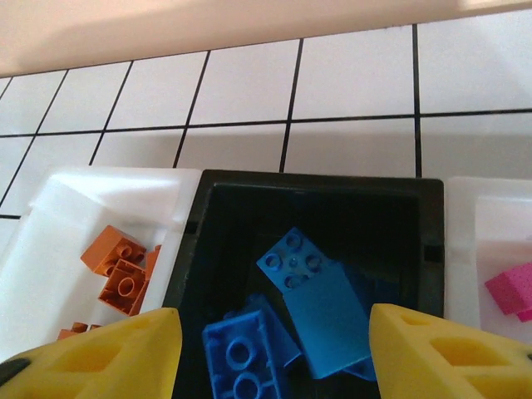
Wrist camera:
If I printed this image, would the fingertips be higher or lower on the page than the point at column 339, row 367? The fingertips are higher in the image.
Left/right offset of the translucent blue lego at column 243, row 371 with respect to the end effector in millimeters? Roughly 13 millimeters left for the translucent blue lego at column 243, row 371.
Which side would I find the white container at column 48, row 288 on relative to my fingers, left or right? My answer: left.
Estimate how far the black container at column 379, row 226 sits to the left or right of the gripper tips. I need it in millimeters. 56 millimeters right.
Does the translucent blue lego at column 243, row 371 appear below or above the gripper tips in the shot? In the shot, the translucent blue lego at column 243, row 371 is below the gripper tips.
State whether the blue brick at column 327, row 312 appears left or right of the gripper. Going by the photo, right.
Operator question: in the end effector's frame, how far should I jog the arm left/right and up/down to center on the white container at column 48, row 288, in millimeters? Aligning the claw with the white container at column 48, row 288 in the end effector's frame takes 148 millimeters left and 77 millimeters down.
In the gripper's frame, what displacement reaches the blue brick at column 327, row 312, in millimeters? The TCP reaches the blue brick at column 327, row 312 after a tool-frame translation of 28 millimeters right, 45 millimeters down and 50 millimeters forward.
